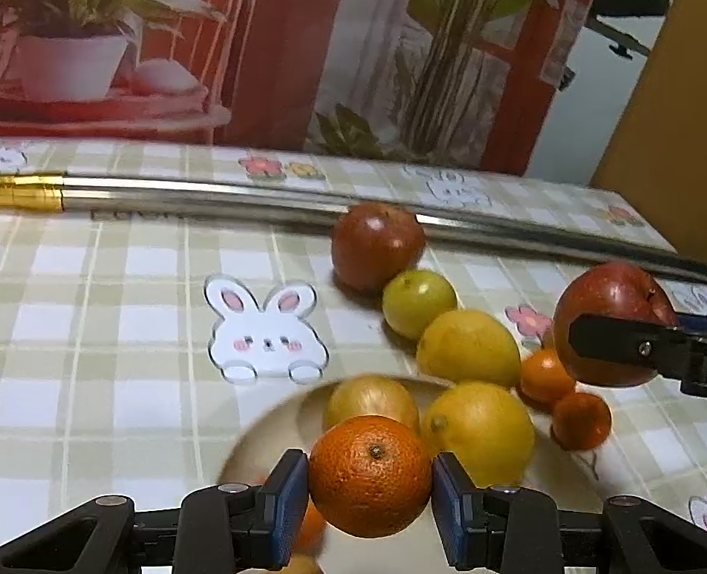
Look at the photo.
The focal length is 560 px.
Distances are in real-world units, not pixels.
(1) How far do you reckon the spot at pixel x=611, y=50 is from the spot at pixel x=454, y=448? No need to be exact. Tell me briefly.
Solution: Approximately 106 centimetres.
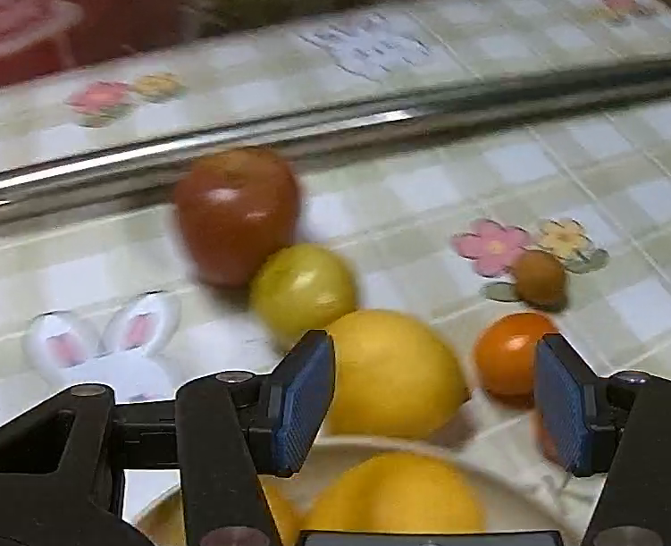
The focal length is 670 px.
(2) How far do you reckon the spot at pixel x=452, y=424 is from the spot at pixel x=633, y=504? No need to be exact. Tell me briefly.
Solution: Approximately 22 centimetres.
